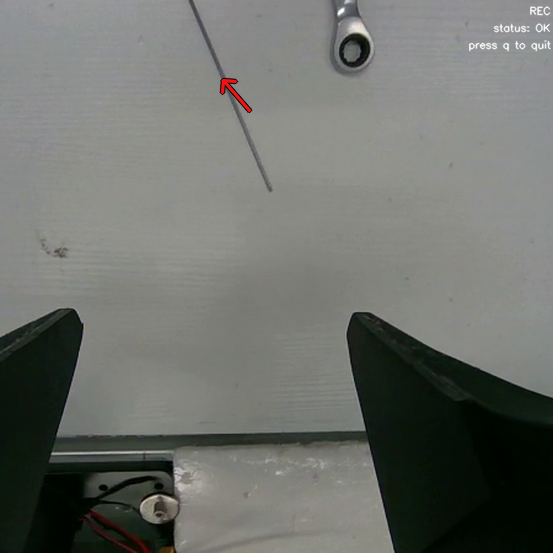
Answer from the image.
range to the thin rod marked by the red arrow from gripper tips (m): 0.15
